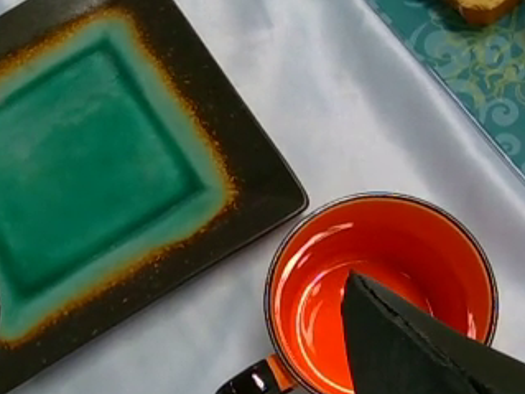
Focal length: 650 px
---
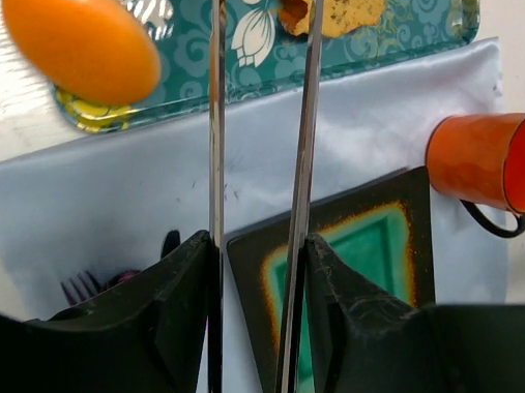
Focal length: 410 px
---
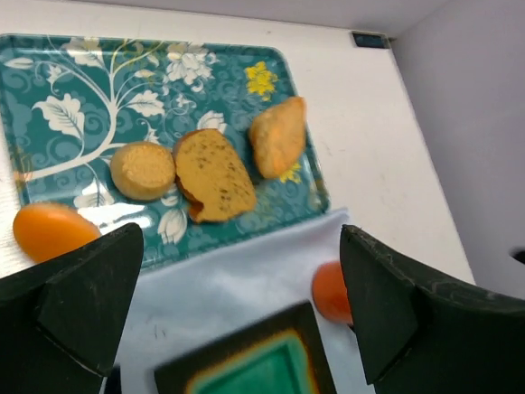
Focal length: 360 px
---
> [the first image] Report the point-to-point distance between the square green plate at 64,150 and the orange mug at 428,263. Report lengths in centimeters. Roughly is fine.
21
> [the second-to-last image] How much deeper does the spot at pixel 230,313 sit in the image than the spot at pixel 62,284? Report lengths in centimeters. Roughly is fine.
6
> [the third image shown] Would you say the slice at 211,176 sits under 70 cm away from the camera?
Yes.
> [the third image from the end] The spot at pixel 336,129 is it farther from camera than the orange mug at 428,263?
Yes.
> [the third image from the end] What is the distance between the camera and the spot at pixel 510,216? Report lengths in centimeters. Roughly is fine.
34
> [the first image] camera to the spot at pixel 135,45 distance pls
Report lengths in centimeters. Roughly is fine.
39
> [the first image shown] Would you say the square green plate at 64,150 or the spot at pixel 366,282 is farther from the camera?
square green plate at 64,150
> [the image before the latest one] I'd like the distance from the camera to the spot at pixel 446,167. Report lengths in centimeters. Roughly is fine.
38
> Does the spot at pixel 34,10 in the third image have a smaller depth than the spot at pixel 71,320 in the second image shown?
No.
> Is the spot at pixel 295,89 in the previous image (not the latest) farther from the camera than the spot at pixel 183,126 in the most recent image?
No.
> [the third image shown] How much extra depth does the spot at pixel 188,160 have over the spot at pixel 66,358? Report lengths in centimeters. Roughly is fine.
31
